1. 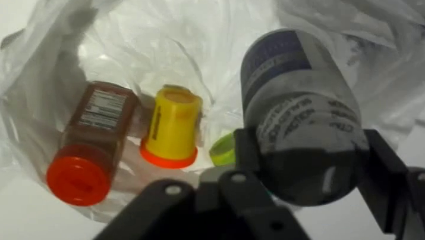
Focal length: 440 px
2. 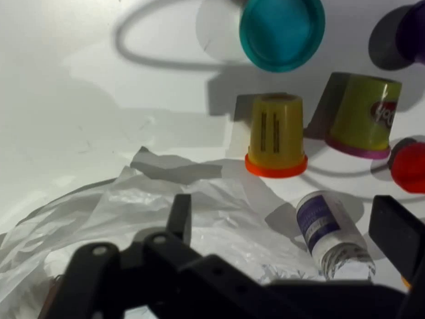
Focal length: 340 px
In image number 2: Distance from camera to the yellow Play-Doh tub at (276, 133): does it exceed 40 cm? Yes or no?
no

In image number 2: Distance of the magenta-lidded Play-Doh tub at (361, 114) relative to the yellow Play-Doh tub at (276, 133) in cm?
It's about 6.5 cm.

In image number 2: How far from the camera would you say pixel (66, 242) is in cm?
It's about 25.3 cm away.

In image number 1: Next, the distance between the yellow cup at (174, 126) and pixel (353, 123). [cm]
Straight line: 22.8 cm.

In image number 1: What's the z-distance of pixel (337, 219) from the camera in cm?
Depth: 47.0 cm.

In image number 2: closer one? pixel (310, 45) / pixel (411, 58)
Looks like pixel (310, 45).

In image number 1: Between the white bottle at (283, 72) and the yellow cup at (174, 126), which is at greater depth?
It's the yellow cup.

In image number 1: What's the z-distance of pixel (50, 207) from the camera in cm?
About 48.1 cm.

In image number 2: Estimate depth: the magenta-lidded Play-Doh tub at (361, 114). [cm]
Around 24.8 cm.

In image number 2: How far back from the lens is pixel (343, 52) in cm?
About 25.9 cm from the camera.

